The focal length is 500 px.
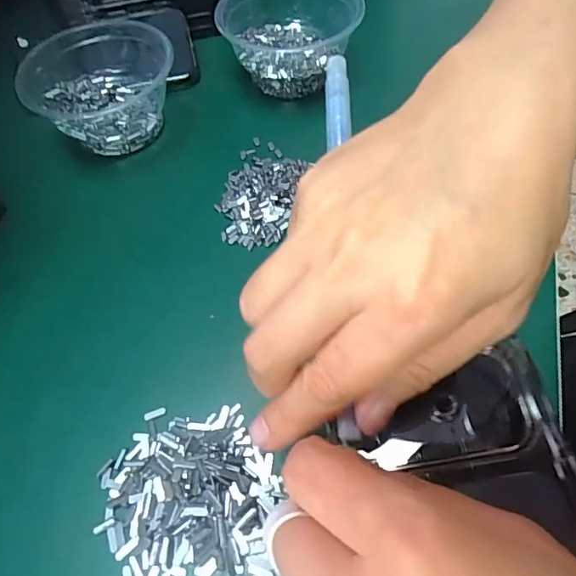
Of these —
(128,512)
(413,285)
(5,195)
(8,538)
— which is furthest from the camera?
(8,538)

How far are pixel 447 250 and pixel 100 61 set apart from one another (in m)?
0.365

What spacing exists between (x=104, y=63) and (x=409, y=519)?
0.409m

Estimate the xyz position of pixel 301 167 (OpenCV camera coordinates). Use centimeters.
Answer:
(0.9, -8.7, 36.0)

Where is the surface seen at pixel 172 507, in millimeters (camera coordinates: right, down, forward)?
(-55, 104, 231)

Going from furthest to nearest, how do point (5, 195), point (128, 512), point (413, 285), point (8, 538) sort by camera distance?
point (8, 538), point (5, 195), point (128, 512), point (413, 285)

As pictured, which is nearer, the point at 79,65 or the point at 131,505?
the point at 131,505

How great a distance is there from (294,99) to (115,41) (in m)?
0.146

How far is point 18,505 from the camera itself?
0.426 metres

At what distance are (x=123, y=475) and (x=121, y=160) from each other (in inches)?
9.50

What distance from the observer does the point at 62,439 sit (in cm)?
45.6

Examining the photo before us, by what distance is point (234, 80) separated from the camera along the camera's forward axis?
0.441 m

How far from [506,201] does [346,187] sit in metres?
0.047

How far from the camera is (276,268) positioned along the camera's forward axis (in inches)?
6.72

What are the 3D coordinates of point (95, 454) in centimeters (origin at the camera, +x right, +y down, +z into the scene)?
(-18.3, 15.9, 46.5)

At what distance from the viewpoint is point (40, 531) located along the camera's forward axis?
16.76 inches

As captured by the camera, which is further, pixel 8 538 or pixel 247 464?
pixel 8 538

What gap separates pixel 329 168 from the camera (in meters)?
0.167

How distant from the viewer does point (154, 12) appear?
0.432 m

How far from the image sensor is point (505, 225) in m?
0.145

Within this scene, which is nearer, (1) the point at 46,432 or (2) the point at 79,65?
(2) the point at 79,65

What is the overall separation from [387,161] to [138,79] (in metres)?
0.316

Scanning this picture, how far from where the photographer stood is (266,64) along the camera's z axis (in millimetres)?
385
